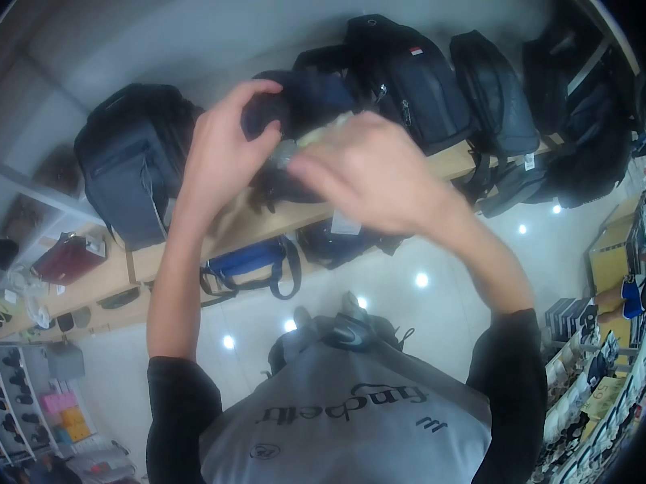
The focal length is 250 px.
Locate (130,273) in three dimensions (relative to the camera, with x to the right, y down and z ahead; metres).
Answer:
(-0.387, 0.066, 0.389)

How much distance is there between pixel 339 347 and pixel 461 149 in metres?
0.456

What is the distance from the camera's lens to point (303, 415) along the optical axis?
0.767ft

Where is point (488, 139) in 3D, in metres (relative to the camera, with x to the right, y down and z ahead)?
(0.328, -0.197, 0.376)

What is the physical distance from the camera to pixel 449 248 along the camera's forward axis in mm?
215

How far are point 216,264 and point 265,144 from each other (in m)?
0.571

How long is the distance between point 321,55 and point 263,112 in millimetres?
203

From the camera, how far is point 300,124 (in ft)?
0.991

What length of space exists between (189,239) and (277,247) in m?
0.546

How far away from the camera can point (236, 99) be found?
207 mm

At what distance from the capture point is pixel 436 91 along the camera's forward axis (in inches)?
12.36

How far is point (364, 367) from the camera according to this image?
349 mm

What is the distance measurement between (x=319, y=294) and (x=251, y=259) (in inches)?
31.21

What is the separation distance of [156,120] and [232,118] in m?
0.137

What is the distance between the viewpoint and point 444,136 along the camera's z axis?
1.141 ft

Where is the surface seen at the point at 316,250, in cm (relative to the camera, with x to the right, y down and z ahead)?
(-2.1, 2.7, 82.6)

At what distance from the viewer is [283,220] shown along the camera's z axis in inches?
15.92

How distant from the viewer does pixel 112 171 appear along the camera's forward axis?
0.245 metres

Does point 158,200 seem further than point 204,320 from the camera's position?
No
